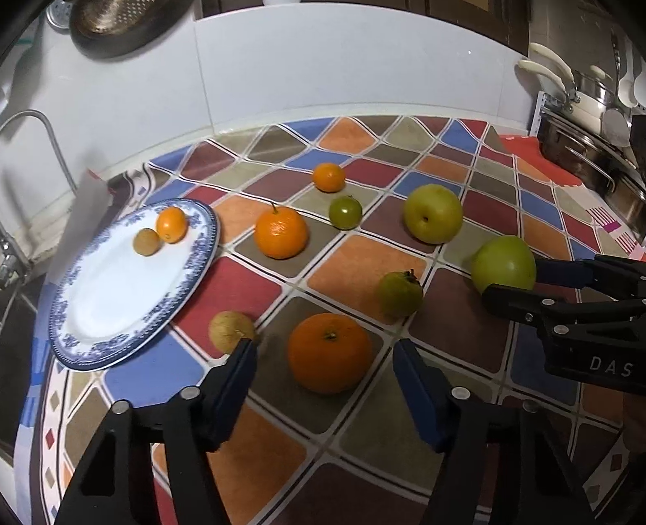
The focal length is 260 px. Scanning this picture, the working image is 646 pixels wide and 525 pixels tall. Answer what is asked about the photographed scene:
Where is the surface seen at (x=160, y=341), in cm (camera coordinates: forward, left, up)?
(14.9, 11.4, -5.4)

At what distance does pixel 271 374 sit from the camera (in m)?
0.133

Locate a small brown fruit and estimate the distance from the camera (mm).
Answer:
(146, 242), 198 mm

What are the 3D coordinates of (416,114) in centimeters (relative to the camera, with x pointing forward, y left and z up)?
(38.6, -16.6, 26.7)

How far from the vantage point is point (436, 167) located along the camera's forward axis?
0.314m

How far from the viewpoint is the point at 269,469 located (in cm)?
9.5

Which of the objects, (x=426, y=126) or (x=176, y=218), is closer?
(x=176, y=218)

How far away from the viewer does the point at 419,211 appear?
0.600 feet

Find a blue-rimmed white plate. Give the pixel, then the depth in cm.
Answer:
[117, 310], 16.5 cm

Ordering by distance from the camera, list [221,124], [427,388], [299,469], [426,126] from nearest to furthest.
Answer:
1. [427,388]
2. [299,469]
3. [221,124]
4. [426,126]

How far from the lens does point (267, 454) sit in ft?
0.330

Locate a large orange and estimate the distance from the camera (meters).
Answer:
(329, 352), 0.109 meters

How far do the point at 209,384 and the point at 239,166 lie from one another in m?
0.330

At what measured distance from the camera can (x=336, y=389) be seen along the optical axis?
0.110 m

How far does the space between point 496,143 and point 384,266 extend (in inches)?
17.51

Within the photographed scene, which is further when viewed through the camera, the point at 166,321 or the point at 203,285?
the point at 203,285

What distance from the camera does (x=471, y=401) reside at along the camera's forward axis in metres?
0.063

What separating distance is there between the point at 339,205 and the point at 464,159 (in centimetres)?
27.3

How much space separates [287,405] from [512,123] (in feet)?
2.349

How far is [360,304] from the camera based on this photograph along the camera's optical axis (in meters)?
0.165
